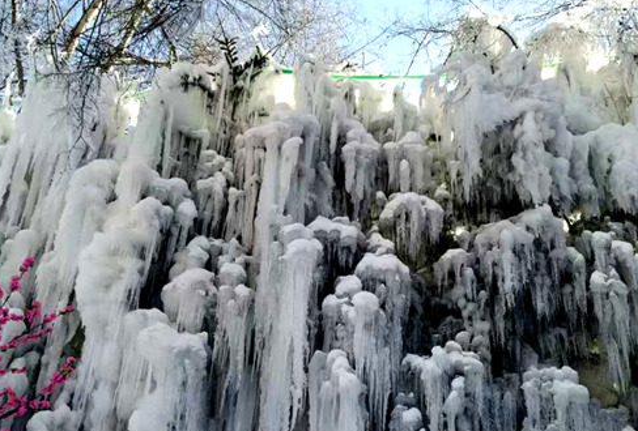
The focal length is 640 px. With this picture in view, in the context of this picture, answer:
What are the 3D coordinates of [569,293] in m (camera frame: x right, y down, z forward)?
(1.77, 0.55, 4.46)

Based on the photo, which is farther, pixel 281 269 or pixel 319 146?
pixel 319 146

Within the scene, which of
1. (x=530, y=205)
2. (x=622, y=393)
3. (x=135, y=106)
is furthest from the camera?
(x=135, y=106)

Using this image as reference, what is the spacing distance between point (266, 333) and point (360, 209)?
142 centimetres

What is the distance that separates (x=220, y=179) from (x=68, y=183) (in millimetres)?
1187

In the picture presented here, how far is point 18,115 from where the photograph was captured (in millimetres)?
5522

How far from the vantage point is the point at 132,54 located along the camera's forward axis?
209 inches

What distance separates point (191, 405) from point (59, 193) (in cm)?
219

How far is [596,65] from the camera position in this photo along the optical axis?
5.70m

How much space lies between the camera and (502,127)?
5.02 meters

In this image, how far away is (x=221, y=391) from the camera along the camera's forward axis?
4200 mm

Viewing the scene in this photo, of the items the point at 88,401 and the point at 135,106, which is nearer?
the point at 88,401

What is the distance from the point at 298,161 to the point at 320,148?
1.22 ft

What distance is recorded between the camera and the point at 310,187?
514cm

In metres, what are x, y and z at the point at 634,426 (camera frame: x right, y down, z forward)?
(2.01, 1.34, 3.95)

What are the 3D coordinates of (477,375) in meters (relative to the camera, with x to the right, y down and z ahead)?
(1.05, 1.06, 4.13)

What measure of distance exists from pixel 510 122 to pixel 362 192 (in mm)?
1273

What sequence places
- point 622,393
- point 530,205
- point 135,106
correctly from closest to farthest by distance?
point 622,393 < point 530,205 < point 135,106

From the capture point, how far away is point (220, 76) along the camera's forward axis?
5813 mm

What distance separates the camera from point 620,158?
16.0ft

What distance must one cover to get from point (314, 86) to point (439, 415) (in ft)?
9.66

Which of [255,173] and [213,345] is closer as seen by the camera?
[213,345]

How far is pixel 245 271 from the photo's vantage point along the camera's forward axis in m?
4.62
